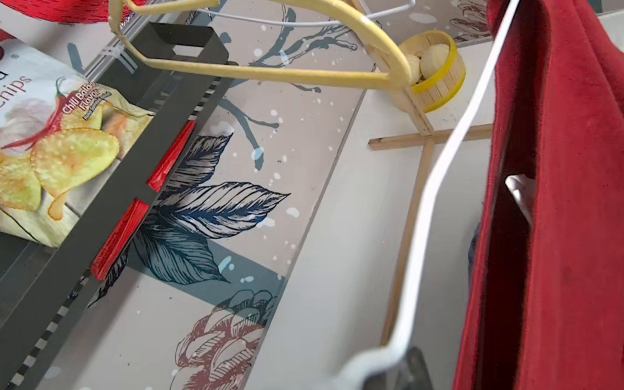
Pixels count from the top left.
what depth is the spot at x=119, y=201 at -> 0.419m
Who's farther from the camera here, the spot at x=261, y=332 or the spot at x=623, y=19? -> The spot at x=261, y=332
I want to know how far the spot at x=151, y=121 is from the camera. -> 0.428m
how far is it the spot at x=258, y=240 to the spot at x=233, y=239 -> 0.050m
